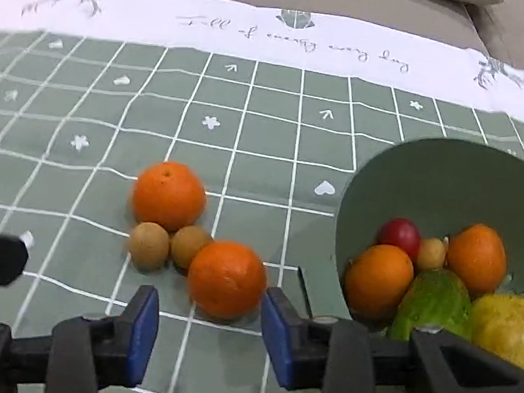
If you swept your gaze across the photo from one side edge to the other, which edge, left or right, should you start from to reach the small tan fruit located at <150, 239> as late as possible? right
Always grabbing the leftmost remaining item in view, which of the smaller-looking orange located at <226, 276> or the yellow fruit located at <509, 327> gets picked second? the yellow fruit
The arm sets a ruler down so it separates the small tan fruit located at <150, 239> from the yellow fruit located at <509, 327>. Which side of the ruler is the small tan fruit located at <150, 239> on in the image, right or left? left
